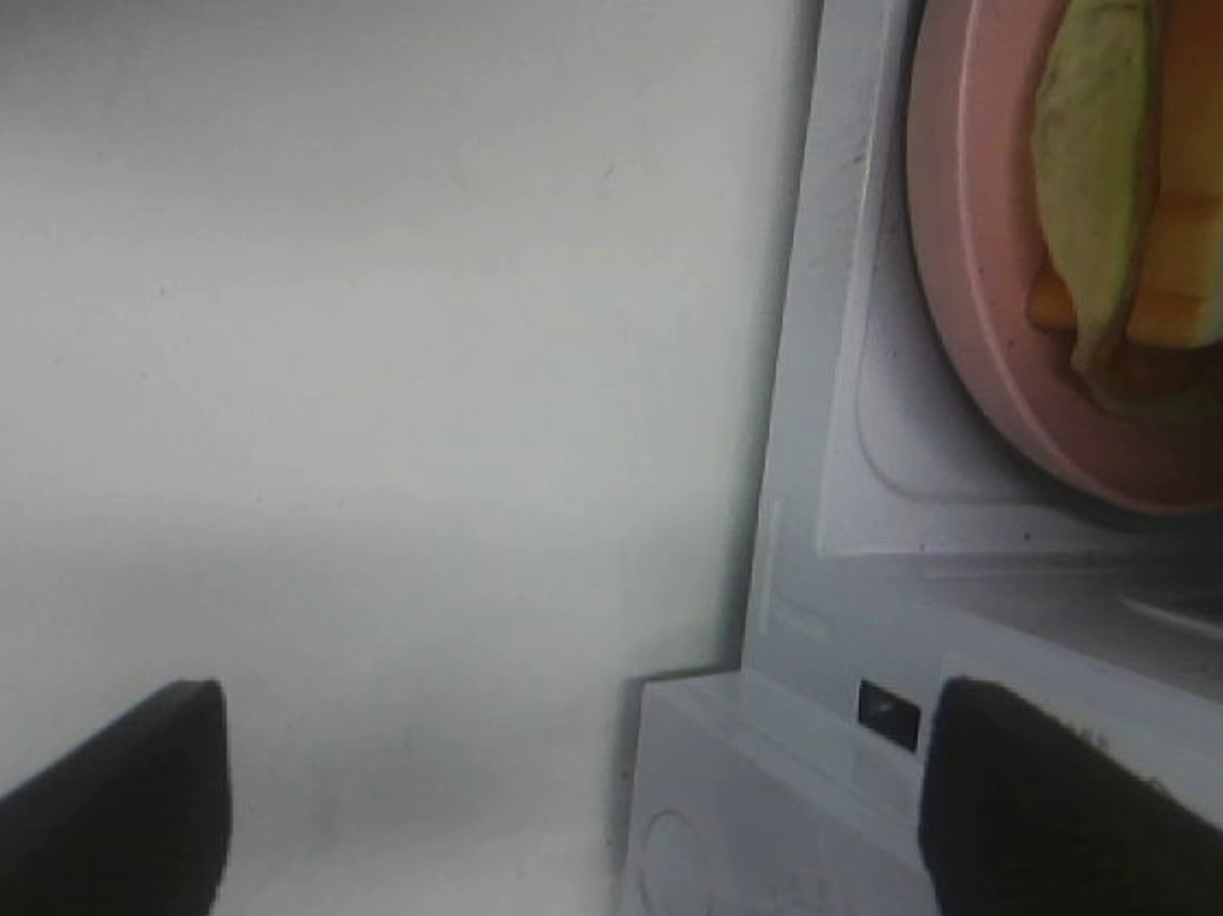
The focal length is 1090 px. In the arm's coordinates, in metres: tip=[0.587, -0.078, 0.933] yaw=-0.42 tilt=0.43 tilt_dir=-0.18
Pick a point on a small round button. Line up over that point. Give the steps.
Small round button: at (676, 890)
Where the gripper would land: (270, 422)
Gap right in the picture ≈ 0.092 m
Gap up in the picture ≈ -0.128 m
Picture right, in the arm's axes = (cos(yaw), sin(yaw)) = (cos(-0.42), sin(-0.42)) = (0.913, -0.408)
Picture up, in the arm's axes = (-sin(yaw), cos(yaw)) = (0.408, 0.913)
Move = gap right * picture right + gap up * picture up = 0.092 * (0.913, -0.408) + (-0.128) * (0.408, 0.913) = (0.032, -0.154) m
Target = tip + move = (0.587, -0.078) + (0.032, -0.154) = (0.619, -0.232) m
Length of the move = sqrt(0.032^2 + (-0.154)^2) = 0.157 m
Lined up to begin with (within 0.02 m)? 0.157 >= 0.02, so no
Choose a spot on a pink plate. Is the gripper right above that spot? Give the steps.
Pink plate: at (1093, 443)
Where the gripper would land: (270, 422)
Gap right in the picture ≈ 0.216 m
Gap up in the picture ≈ -0.009 m
Picture right, in the arm's axes = (cos(yaw), sin(yaw)) = (cos(-0.42), sin(-0.42)) = (0.913, -0.408)
Picture up, in the arm's axes = (-sin(yaw), cos(yaw)) = (0.408, 0.913)
Move = gap right * picture right + gap up * picture up = 0.216 * (0.913, -0.408) + (-0.009) * (0.408, 0.913) = (0.194, -0.096) m
Target = tip + move = (0.587, -0.078) + (0.194, -0.096) = (0.781, -0.174) m
Length of the move = sqrt(0.194^2 + (-0.096)^2) = 0.216 m
Lined up (within 0.02 m)? 0.216 >= 0.02, so no
